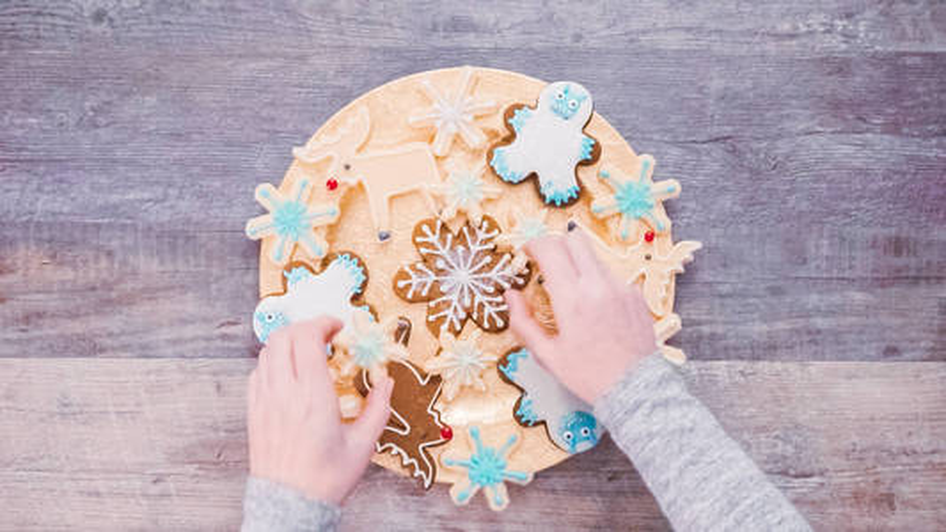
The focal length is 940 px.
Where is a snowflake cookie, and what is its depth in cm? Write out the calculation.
Position in the image: (460, 277)
Endpoints: (414, 245), (508, 307)
Apparent size = sqrt((508 - 414)^2 + (307 - 245)^2) = 113 px
True size: about 9.0 cm
Distance = focal length * true size / apparent size = 940 * 9.0 / 113 = 74.9 cm
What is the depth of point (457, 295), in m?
0.75
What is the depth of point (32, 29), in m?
0.79
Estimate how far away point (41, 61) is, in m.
0.79
